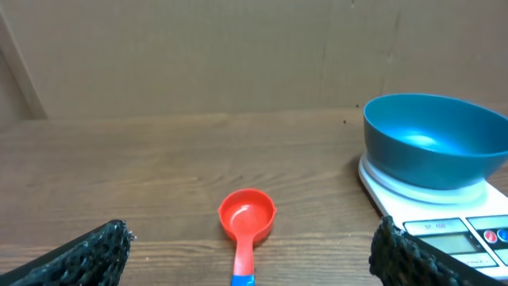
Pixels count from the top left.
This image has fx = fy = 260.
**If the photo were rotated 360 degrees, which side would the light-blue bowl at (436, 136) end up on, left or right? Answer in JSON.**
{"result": "right"}

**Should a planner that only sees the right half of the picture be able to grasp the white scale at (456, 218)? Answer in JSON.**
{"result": "yes"}

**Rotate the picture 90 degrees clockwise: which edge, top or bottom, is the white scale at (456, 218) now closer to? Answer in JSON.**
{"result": "bottom"}

